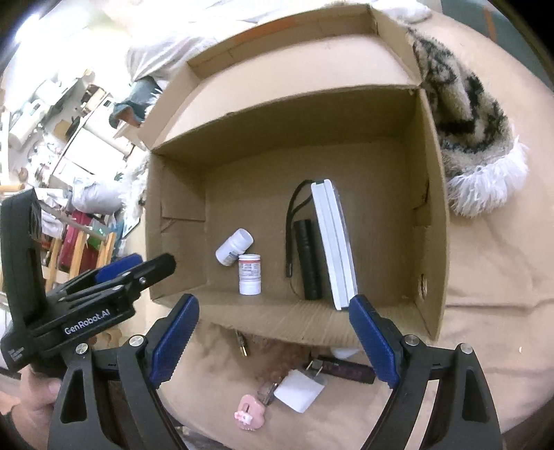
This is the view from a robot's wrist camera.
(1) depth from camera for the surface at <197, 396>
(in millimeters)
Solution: Its depth is about 234 mm.
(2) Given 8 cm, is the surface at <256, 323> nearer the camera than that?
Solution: Nope
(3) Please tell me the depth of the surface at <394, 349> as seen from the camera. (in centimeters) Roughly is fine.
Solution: Its depth is about 6 cm.
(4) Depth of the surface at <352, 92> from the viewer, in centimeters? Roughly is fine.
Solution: Around 12 cm.
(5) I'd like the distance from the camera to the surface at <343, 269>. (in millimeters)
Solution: Around 183 mm.
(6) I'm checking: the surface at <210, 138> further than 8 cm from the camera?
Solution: Yep
